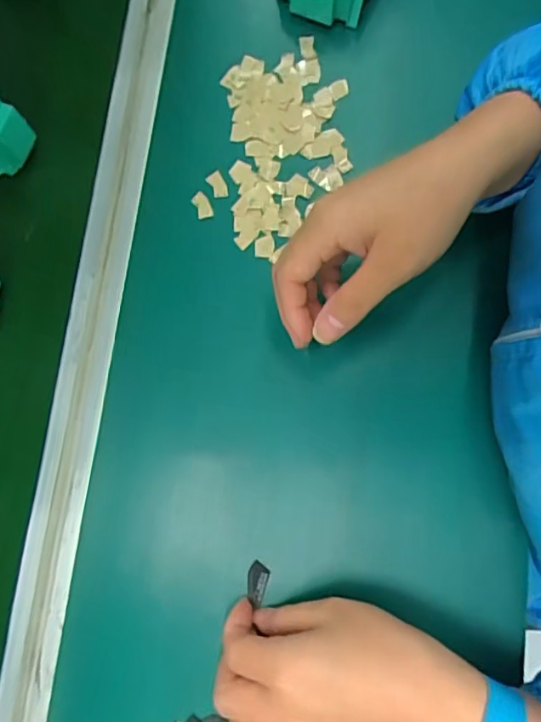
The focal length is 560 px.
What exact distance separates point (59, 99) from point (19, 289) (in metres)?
0.159

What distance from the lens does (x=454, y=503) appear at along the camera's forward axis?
430mm

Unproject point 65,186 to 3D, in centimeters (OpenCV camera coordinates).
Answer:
(-15.7, -13.3, 42.6)

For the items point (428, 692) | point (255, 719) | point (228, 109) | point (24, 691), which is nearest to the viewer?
point (428, 692)

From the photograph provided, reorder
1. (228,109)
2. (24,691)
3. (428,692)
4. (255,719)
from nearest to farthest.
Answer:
(428,692) < (255,719) < (24,691) < (228,109)

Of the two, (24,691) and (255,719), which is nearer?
(255,719)

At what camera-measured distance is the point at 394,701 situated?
0.282 metres

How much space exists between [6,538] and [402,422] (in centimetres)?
31.0

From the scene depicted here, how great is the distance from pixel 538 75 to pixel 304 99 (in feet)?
0.575

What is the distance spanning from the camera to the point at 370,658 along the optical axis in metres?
0.289

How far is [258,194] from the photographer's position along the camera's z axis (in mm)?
417

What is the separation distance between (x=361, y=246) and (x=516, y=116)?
0.109 meters

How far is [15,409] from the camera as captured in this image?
41.7 centimetres

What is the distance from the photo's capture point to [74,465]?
15.39 inches

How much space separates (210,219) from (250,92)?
0.333 ft

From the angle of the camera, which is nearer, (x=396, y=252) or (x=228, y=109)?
(x=396, y=252)

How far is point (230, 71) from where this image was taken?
429 mm

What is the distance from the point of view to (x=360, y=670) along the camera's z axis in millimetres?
287

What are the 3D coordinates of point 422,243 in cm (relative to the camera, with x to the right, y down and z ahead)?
(8.0, -6.2, 29.5)

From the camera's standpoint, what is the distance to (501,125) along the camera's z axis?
300 mm

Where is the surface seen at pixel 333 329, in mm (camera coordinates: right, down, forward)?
(36, -18, 319)

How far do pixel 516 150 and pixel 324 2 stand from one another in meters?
0.207

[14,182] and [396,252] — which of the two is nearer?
[396,252]
